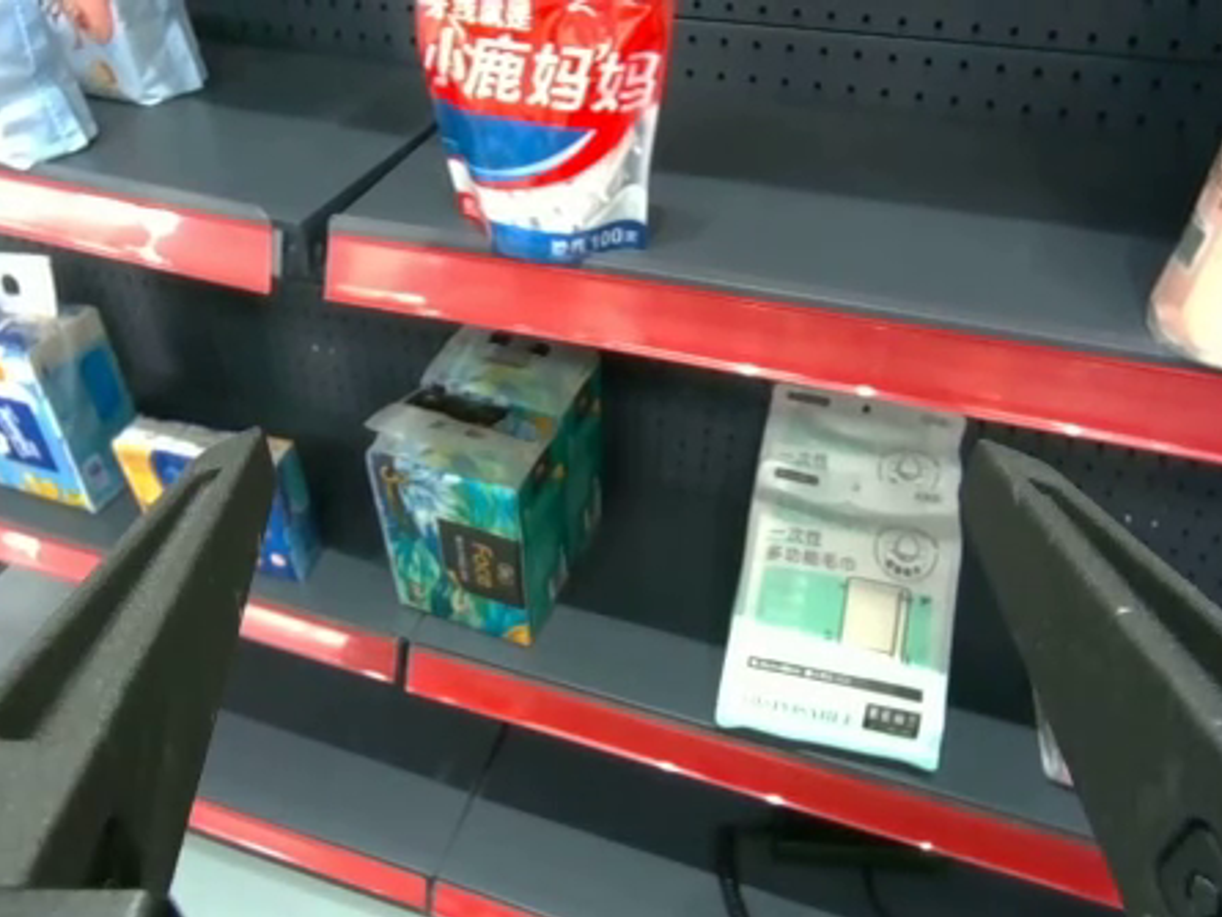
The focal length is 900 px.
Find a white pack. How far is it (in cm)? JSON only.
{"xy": [841, 632], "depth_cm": 70.2}
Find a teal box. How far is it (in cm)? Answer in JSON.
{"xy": [28, 369], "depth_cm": 76.7}
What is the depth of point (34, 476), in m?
0.86
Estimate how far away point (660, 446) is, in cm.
86.5
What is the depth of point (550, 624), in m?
0.78
